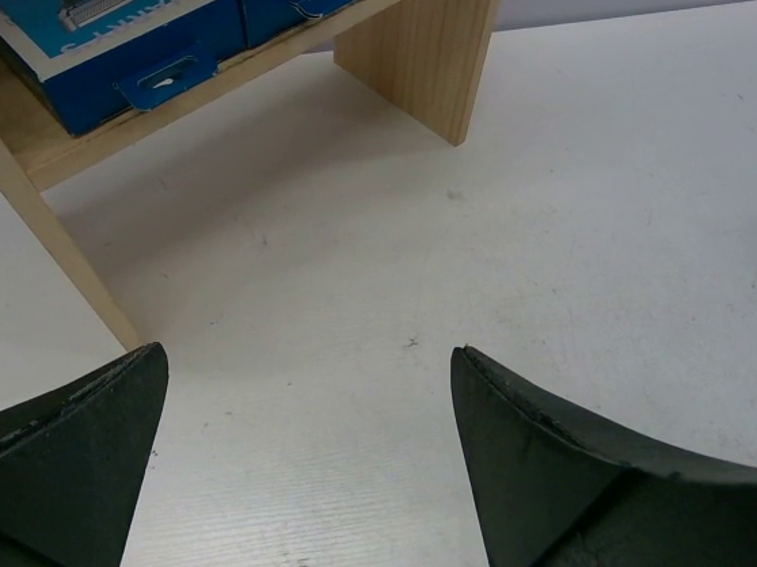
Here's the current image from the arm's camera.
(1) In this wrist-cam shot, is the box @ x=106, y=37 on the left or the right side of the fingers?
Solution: left
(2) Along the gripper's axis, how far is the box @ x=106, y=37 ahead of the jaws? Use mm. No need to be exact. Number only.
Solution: 181
